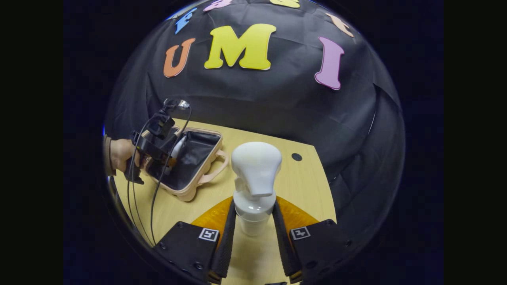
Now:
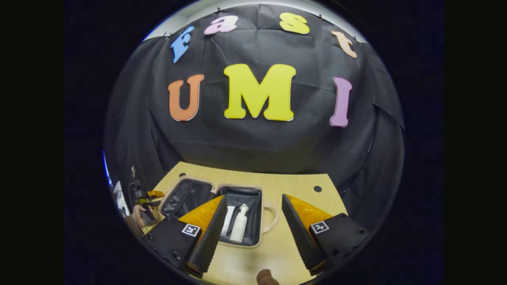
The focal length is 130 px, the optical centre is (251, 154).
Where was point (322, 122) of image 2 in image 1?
[305, 75]
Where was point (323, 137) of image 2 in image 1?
[308, 95]
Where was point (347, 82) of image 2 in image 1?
[337, 46]
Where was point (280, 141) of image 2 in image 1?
[256, 92]
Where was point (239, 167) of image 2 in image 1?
[215, 119]
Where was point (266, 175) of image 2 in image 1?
[239, 131]
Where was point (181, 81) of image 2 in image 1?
[177, 46]
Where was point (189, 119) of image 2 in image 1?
[177, 74]
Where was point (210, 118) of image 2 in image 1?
[193, 72]
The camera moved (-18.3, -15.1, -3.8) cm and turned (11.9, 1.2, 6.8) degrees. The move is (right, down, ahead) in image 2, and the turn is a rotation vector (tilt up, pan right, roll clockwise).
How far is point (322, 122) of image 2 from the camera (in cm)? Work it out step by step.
In image 1: (305, 75)
Lens distortion: too large to triangulate
Depth ≈ 62.2 cm
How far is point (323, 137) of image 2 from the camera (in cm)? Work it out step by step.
In image 1: (308, 95)
Lens distortion: too large to triangulate
Depth ≈ 67.1 cm
